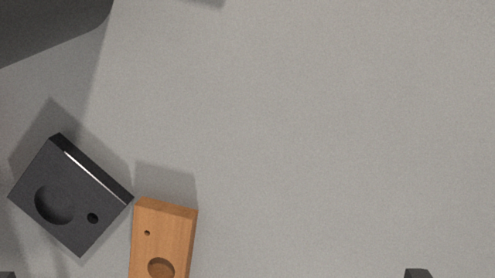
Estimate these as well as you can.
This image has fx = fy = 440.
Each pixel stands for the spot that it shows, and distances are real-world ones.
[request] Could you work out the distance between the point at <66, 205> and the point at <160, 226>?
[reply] 73 millimeters.
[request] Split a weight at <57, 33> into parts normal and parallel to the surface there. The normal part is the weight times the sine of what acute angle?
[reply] 6°.
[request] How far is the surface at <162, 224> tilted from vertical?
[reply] 90°.
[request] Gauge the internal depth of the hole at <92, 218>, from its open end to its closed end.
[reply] 8 millimeters.
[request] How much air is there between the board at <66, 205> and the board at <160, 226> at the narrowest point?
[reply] 5 millimeters.
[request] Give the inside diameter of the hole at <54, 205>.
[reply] 32 millimeters.
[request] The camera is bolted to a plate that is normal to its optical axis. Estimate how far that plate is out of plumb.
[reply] 68°.
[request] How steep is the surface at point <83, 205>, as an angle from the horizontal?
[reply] 0°.
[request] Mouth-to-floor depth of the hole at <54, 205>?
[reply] 5 millimeters.
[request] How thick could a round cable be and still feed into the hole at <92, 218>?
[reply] 9 millimeters.
